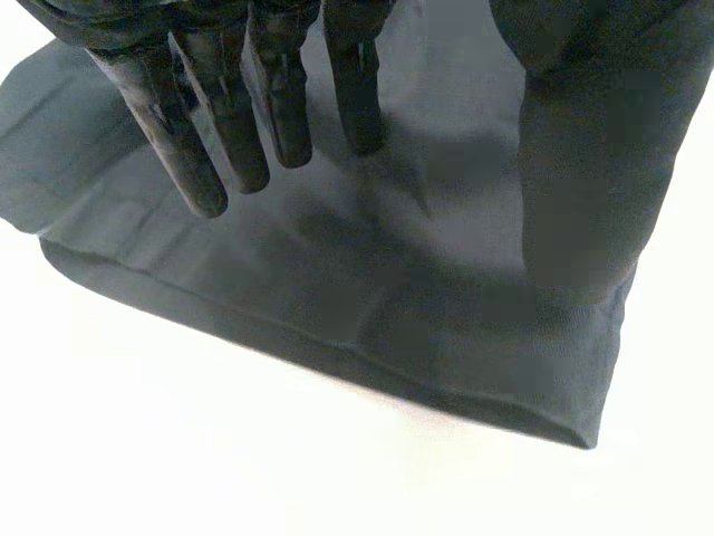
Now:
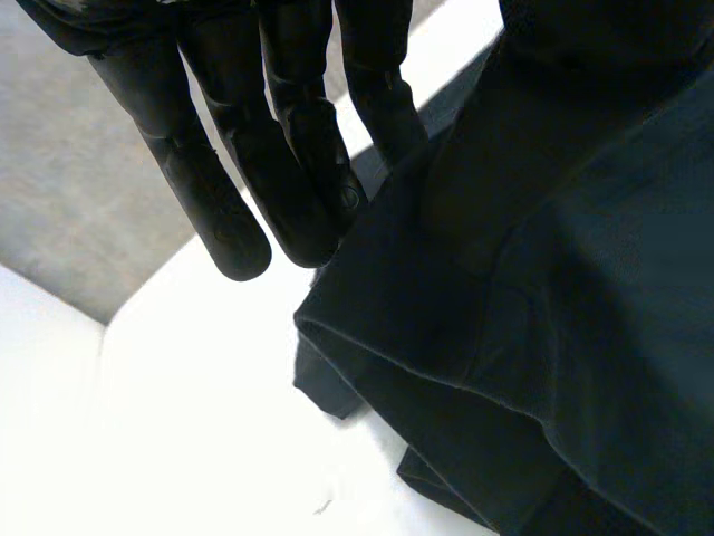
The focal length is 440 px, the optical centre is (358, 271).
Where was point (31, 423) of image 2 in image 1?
out of view
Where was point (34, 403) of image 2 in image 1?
out of view
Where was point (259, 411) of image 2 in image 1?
out of view
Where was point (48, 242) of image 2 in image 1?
out of view
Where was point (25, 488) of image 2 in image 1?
out of view
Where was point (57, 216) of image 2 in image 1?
out of view
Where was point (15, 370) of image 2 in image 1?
out of view
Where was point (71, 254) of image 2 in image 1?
out of view
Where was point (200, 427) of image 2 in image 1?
out of view
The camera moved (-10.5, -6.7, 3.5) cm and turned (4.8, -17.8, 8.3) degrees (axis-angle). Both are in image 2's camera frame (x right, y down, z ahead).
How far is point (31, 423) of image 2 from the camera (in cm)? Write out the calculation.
In image 1: out of view, so can't triangulate
Depth: about 46.1 cm
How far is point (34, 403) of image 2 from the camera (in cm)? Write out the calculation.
In image 1: out of view, so can't triangulate
Depth: about 48.4 cm
